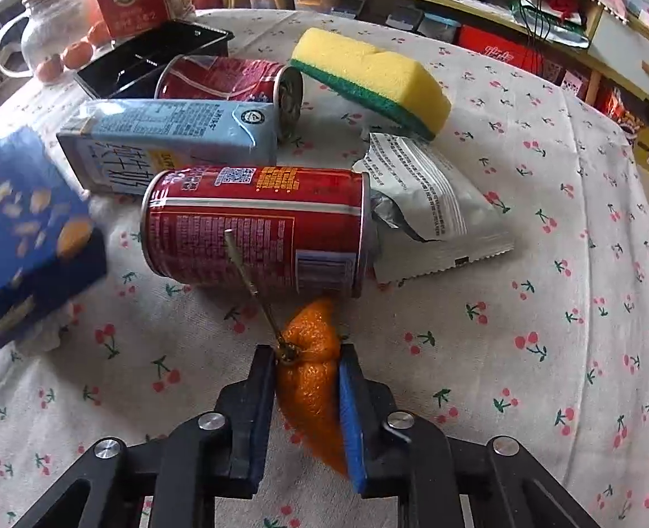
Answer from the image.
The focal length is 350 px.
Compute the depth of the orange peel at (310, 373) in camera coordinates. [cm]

Somewhere near 10.6 centimetres.

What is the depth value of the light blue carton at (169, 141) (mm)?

Depth: 138 millimetres.

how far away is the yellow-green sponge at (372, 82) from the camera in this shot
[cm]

Maybe 15.5 centimetres.

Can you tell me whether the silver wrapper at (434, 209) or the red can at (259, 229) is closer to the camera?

That's the red can.

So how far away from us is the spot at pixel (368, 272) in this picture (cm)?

It's about 15.9 centimetres away.

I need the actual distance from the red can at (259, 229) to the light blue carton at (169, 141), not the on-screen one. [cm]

It comes to 6.8 centimetres.

